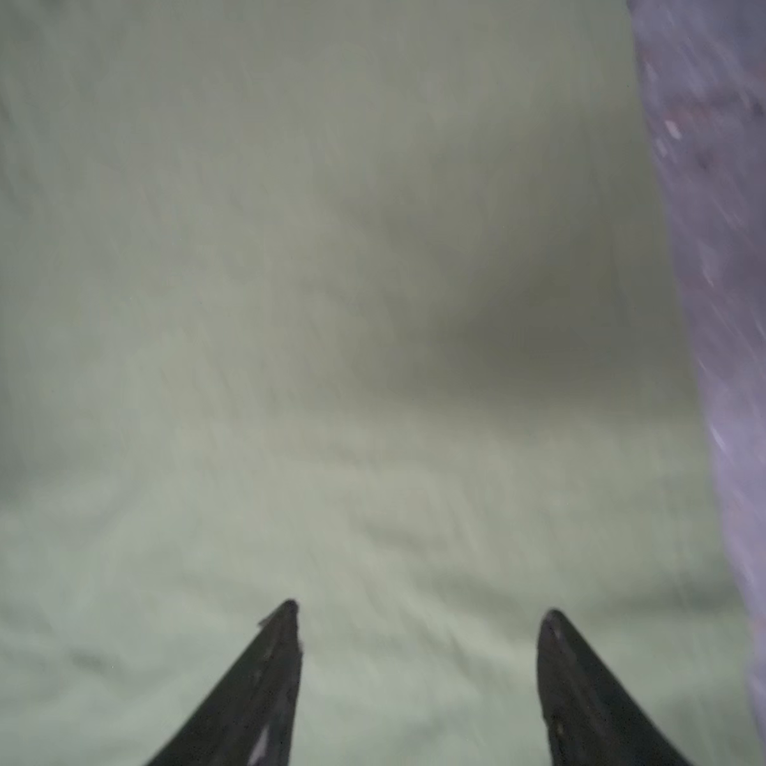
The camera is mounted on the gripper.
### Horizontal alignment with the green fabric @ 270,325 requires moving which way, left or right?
Left

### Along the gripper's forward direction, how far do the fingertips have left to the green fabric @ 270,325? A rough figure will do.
5 inches

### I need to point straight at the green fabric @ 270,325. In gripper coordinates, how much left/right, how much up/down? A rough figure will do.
Left by 2 inches and up by 1 inch

